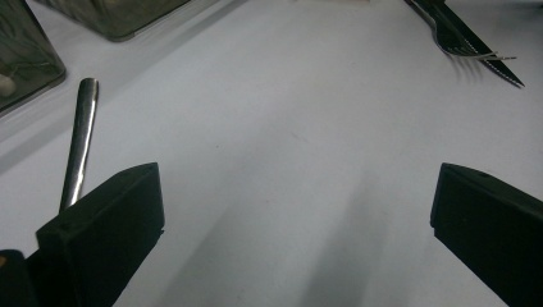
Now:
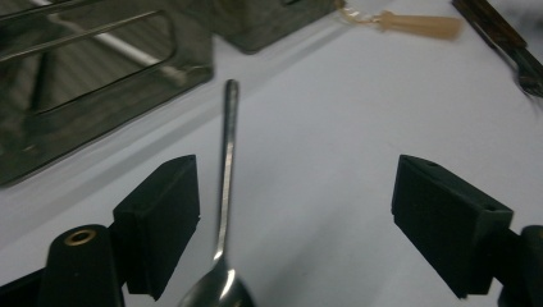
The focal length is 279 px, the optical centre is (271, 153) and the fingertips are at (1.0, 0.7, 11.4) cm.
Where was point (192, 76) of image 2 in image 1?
[20, 80]
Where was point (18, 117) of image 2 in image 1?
out of view
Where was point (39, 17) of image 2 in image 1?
out of view
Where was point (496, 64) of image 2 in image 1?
[415, 23]
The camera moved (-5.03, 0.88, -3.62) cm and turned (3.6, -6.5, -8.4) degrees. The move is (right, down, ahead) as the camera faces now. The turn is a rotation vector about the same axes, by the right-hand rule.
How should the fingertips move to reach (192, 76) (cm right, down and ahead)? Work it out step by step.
Match in image 1: (20, 80)
Lens distortion: small
Corrected for the turn = (20, 80) rotated by (-3.6, 6.5, 8.4) degrees = (86, 74)
Disparity in x = 86 − 192 = -106 px
Pixels from centre = 86 − 271 = -185 px
Depth = (focal length × move right − pixels from centre × move ahead) ÷ disparity = (279 × (-5.03) − (-185) × (-3.62)) ÷ (-106) = (-1403.37 − 669.7) ÷ (-106) = -2073.07 ÷ (-106) = 19.6 cm
Right of the camera = (x − centre x) × depth ÷ focal length = (192 − 271) × 19.6 ÷ 279 = -5.5 cm
Down from the camera = (y − centre y) × depth ÷ focal length = (76 − 153) × 19.6 ÷ 279 = -5.4 cm
From the fingertips = (right, down, depth) − fingertips = (-5.5, -5.4, 19.6) − (1.0, 0.7, 11.4) = (-6.5, -6.1, 8.2) cm
Between the fingers? no
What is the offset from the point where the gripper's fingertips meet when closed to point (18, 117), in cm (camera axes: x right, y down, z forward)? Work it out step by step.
Match in image 1: out of view, so can't triangulate
Estimated depth ≈ 12.9 cm
Right of the camera = (x − centre x) × depth ÷ focal length = (18 − 271) × 12.9 ÷ 279 = -11.7 cm
Down from the camera = (y − centre y) × depth ÷ focal length = (117 − 153) × 12.9 ÷ 279 = -1.7 cm
From the fingertips = (right, down, depth) − fingertips = (-11.7, -1.7, 12.9) − (1.0, 0.7, 11.4) = (-12.7, -2.4, 1.5) cm
Between the fingers? no
